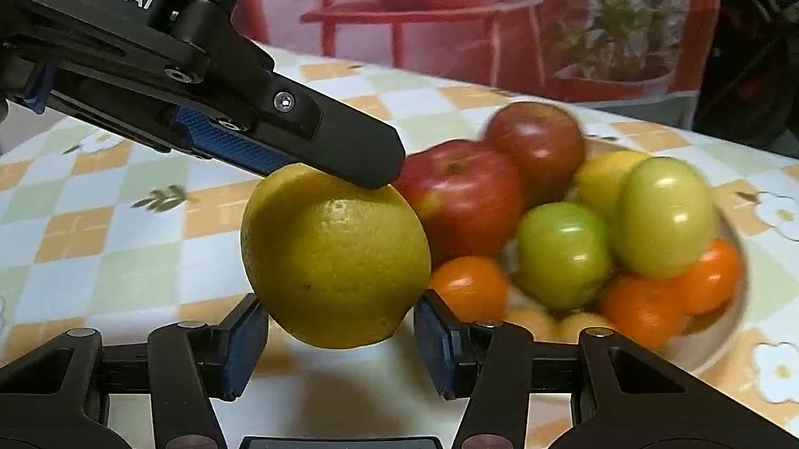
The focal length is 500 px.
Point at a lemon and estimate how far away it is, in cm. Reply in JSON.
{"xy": [335, 257], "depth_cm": 12.0}
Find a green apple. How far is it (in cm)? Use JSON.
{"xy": [563, 251], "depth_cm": 19.1}
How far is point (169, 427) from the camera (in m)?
0.062
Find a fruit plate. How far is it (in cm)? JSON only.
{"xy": [705, 339], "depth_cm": 16.7}
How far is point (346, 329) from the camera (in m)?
0.127
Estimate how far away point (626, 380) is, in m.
0.075
